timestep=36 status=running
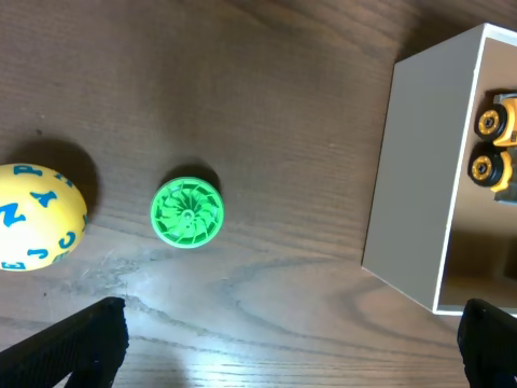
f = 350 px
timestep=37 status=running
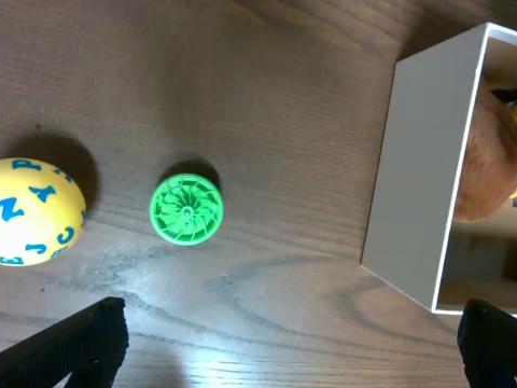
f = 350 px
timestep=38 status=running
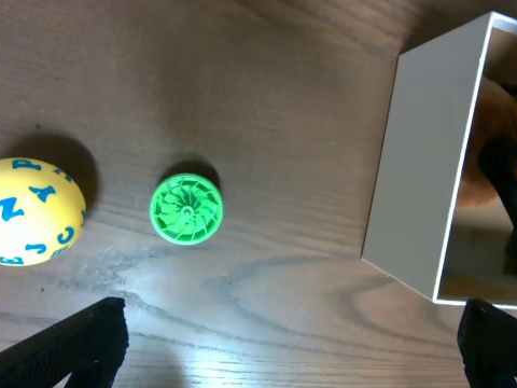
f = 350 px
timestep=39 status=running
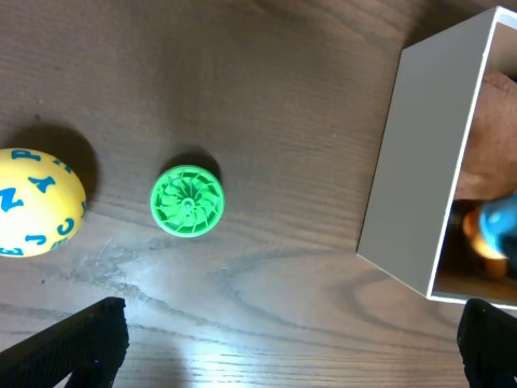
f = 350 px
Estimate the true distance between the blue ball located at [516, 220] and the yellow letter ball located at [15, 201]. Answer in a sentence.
In the real scene, the blue ball located at [516, 220] and the yellow letter ball located at [15, 201] are separated by 0.319 metres, point to point.
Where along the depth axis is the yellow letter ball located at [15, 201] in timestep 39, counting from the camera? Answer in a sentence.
The yellow letter ball located at [15, 201] in timestep 39 has a depth from the camera of 0.186 metres.
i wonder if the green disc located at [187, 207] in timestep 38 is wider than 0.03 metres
yes
